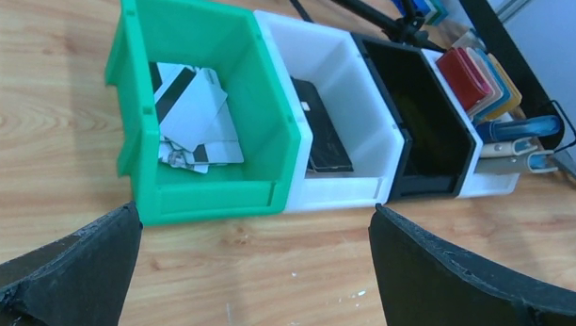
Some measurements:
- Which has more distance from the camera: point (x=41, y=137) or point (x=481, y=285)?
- Point (x=41, y=137), by depth.
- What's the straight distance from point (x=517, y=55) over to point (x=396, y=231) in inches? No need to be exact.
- My estimate is 25 inches.
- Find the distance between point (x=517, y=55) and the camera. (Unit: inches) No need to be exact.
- The depth is 25 inches.
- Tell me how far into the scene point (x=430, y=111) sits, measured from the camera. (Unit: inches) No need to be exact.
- Roughly 20 inches.
